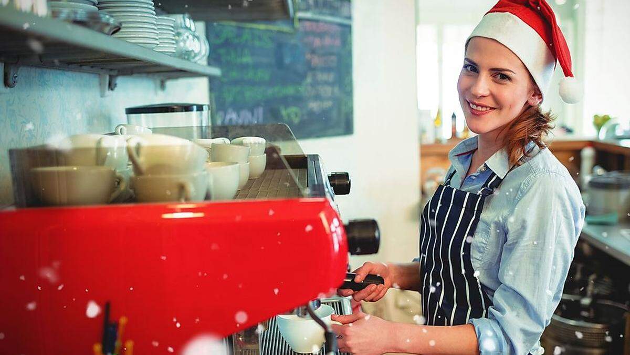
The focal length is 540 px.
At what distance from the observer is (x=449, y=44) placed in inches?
197

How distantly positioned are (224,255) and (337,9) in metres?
2.51

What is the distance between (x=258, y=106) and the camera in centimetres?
282

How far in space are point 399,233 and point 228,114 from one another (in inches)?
48.6

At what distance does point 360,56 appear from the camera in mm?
3000

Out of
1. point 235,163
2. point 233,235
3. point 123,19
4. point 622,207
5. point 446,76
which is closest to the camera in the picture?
point 233,235

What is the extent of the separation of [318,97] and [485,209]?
6.19ft

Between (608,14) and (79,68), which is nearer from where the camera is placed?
(79,68)

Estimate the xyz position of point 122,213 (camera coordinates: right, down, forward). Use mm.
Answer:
(-229, 42, 646)

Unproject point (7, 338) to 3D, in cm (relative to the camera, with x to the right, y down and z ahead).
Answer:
(-38, 20, 67)

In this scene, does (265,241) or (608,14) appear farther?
(608,14)

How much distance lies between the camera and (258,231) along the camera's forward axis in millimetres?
658

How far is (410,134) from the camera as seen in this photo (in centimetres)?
308

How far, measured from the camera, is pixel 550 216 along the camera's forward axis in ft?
3.36

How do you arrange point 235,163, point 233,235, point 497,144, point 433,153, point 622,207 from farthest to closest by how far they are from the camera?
point 433,153, point 622,207, point 497,144, point 235,163, point 233,235

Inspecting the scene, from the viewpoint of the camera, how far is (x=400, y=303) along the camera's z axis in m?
3.19

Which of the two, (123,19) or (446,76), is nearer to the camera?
(123,19)

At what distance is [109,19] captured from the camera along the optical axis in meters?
0.72

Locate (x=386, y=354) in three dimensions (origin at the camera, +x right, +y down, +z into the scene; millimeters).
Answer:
(347, 856, 2623)

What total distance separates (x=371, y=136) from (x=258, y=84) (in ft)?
2.35

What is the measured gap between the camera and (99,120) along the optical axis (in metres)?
1.38

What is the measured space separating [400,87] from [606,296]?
1469 mm

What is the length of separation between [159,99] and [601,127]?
282 centimetres
